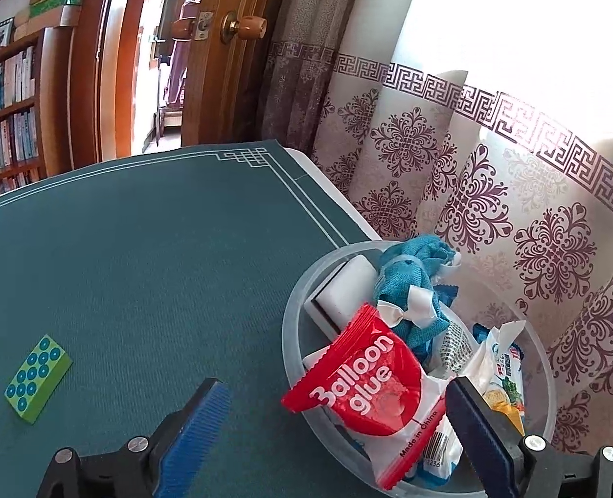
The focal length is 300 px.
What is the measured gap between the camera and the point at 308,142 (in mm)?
788

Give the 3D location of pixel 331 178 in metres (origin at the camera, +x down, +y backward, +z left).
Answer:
(-0.182, -0.763, -0.062)

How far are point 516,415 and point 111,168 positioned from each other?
20.70 inches

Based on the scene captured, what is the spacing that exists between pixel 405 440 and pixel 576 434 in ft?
1.125

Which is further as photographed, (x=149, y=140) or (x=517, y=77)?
(x=149, y=140)

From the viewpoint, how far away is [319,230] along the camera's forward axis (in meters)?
0.321

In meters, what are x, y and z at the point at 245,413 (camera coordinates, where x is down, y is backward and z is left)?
(0.097, -0.160, 0.039)

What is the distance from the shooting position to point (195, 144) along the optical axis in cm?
52.5

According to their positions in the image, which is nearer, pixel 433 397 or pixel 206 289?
pixel 433 397

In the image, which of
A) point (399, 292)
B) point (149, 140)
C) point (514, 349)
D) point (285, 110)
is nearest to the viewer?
point (399, 292)

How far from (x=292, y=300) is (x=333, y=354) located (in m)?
0.072

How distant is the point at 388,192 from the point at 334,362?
0.508 metres

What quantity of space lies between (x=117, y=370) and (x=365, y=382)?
0.162m

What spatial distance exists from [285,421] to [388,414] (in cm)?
7.5

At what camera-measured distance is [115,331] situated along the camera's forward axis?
184 millimetres

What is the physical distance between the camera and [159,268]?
0.787ft

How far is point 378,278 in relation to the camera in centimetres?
20.6

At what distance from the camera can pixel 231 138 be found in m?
0.746

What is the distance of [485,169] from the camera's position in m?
0.280

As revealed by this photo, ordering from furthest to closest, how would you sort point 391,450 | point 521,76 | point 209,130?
point 209,130, point 521,76, point 391,450

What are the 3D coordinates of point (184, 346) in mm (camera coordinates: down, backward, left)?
(64, -189, 86)

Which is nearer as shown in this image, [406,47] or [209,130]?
[406,47]

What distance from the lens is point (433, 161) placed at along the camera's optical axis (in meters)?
0.519
